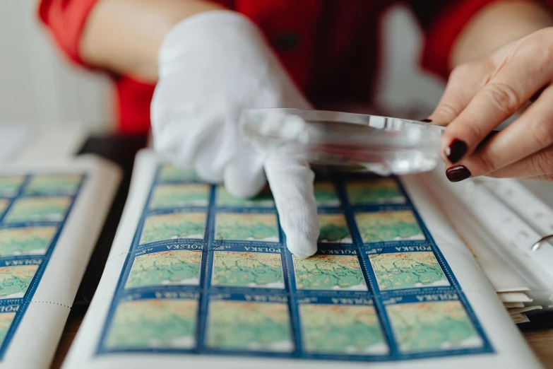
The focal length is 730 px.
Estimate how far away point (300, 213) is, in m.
0.374
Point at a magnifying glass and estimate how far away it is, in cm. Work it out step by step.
Position in the image: (346, 138)
Endpoints: (240, 126), (439, 150)
Size in pixels = sqrt((439 - 240)^2 + (150 - 126)^2) = 200 px
Actual size ≈ 10.8 cm
Distance from the camera = focal length * actual size / size in pixels = 730 * 10.8 / 200 = 39.4 cm
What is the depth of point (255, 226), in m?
0.392
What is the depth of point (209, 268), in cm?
35.2
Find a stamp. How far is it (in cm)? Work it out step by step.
Position in the image: (432, 326)
Endpoints: (390, 321), (477, 332)
Size in pixels = sqrt((477 - 390)^2 + (332 - 321)^2) = 88 px
Actual size ≈ 3.9 cm
Distance from the camera = focal length * actual size / size in pixels = 730 * 3.9 / 88 = 32.4 cm
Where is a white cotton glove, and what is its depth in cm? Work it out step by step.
Position in the image: (215, 108)
Endpoints: (181, 23), (306, 256)
Size in pixels = sqrt((306 - 181)^2 + (256 - 23)^2) = 264 px
Actual size ≈ 15.1 cm
Distance from the camera = focal length * actual size / size in pixels = 730 * 15.1 / 264 = 41.8 cm
